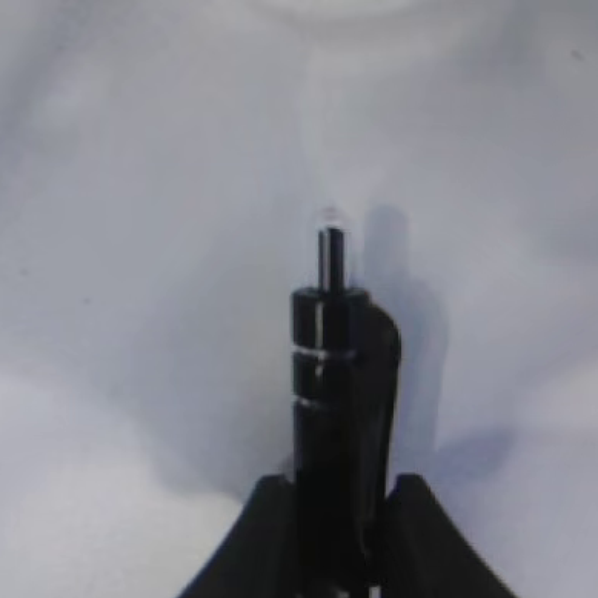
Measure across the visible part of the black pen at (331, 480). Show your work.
Real span ≈ 1.4 cm
Edge pixels: (292, 480), (384, 481)
Span in the image = sqrt((384 - 292)^2 + (481 - 480)^2) = 92 px
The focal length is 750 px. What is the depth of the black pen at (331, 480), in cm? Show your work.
Distance = focal length * real span / span in the image = 750 * 1.4 / 92 = 11.4 cm
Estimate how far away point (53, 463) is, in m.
0.129
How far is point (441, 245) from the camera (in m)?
0.123
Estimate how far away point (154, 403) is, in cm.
12.7
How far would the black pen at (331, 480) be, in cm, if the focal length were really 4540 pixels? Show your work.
Distance = focal length * real span / span in the image = 4540 * 1.4 / 92 = 69.1 cm
